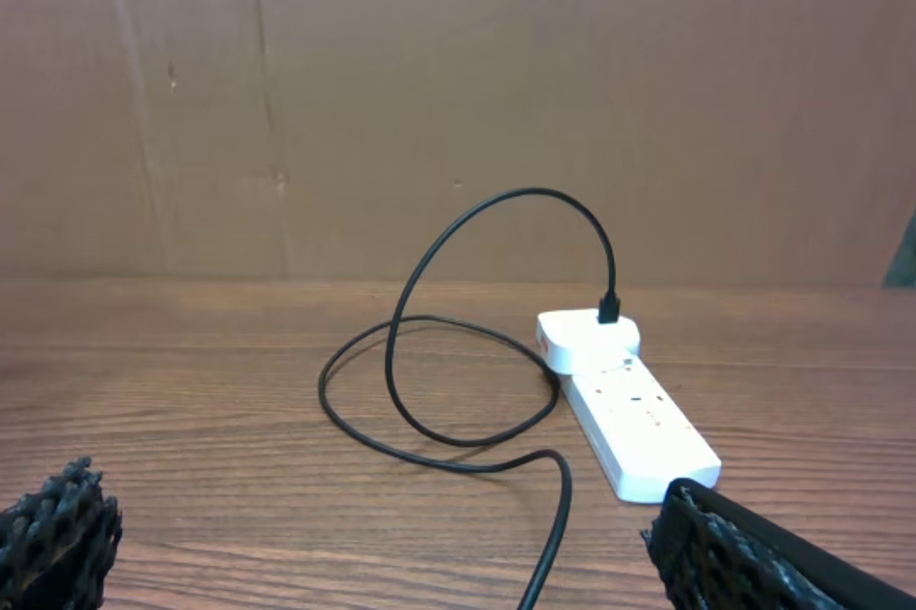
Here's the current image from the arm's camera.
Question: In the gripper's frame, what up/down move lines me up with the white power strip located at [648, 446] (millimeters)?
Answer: down: 153 millimeters

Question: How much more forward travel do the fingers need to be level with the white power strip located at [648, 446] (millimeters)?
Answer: 204 millimeters

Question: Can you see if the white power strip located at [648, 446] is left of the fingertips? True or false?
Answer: false

